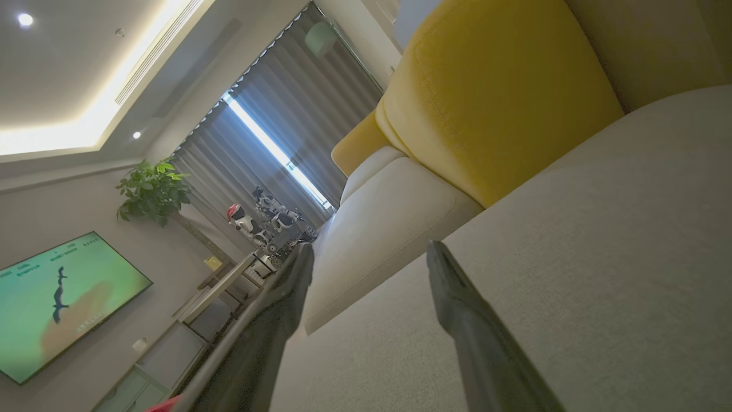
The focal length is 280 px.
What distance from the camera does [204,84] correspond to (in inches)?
137.37

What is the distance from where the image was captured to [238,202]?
4.019 m

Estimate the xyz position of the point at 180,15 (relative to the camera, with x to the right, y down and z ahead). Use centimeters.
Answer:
(-173.8, -199.3, 253.2)

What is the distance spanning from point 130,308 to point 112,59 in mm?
2298

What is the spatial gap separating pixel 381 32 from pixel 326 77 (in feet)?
6.769

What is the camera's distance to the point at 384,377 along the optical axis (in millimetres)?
306

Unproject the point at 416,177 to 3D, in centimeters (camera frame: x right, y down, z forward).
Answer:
(18.1, -18.8, 102.3)

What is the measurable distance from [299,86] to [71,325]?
325.3 cm

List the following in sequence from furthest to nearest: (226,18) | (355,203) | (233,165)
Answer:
(233,165), (226,18), (355,203)

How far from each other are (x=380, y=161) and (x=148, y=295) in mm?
2568

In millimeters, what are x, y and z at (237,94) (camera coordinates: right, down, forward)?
(-1657, -1734, 3589)

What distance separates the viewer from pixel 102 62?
2423 millimetres

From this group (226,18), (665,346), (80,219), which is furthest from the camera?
(226,18)

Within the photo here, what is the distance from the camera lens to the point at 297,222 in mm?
3619

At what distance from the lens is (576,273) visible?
0.243 meters

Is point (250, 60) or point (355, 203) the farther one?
point (250, 60)

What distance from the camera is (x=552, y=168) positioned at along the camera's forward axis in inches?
16.81

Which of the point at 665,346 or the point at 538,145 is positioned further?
the point at 538,145

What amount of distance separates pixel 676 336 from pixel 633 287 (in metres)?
0.045

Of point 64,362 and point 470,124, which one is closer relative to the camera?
point 470,124

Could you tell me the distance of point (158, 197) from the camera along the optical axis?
123.97 inches

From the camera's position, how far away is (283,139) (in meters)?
3.752

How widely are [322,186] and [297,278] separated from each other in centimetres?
393.6
